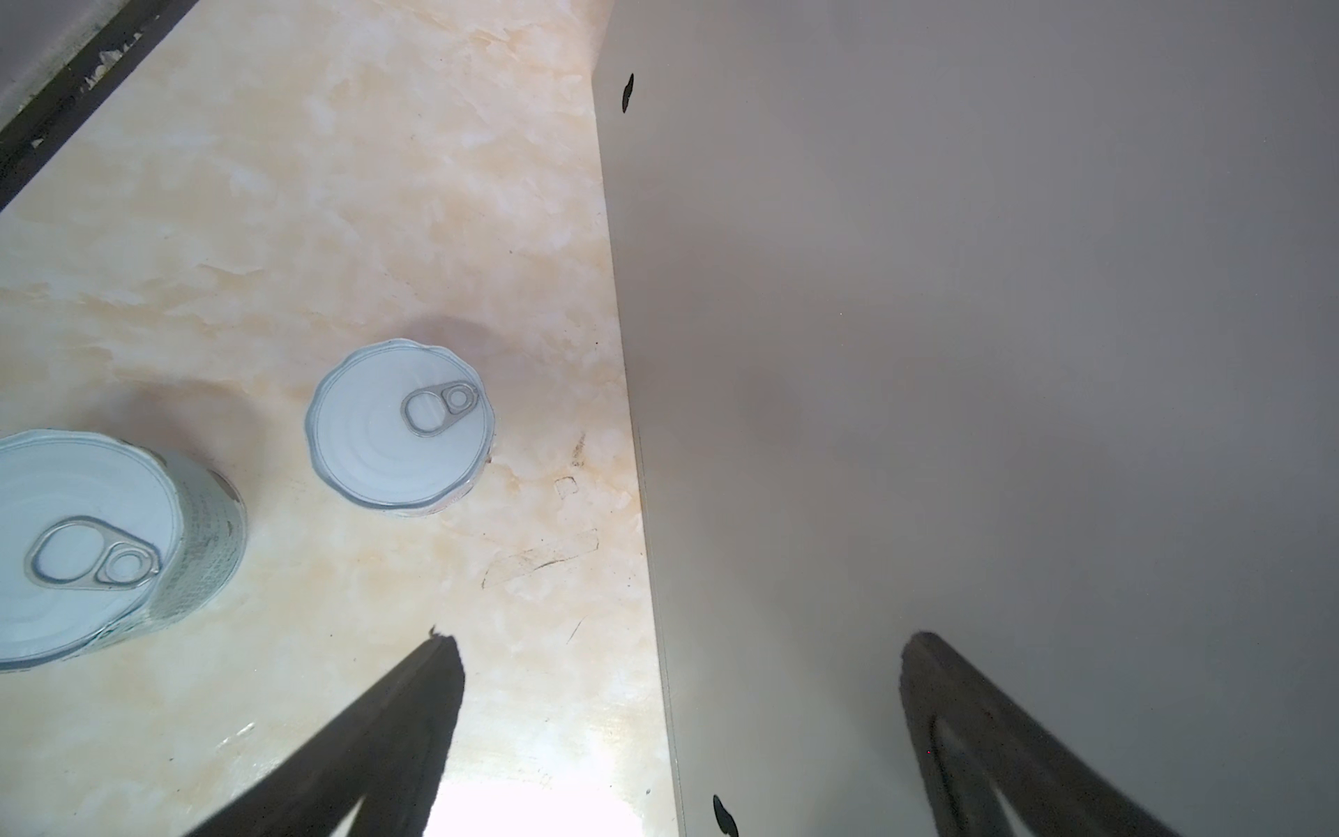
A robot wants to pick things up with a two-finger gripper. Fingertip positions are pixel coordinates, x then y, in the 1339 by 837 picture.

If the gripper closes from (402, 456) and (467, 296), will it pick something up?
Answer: No

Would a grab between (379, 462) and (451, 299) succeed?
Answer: No

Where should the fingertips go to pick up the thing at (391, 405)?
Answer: [[310, 484], [496, 396]]

